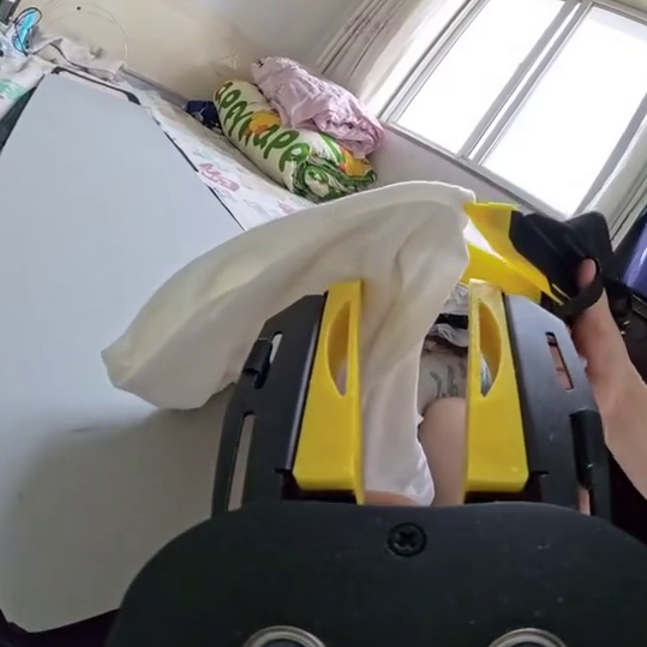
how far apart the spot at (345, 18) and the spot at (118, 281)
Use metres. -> I'd say 3.672 m.
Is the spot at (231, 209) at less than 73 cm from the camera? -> No
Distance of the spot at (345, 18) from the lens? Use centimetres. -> 256.4 cm, roughly.
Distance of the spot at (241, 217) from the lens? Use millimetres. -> About 1026 mm from the camera.
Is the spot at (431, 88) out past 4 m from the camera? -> No
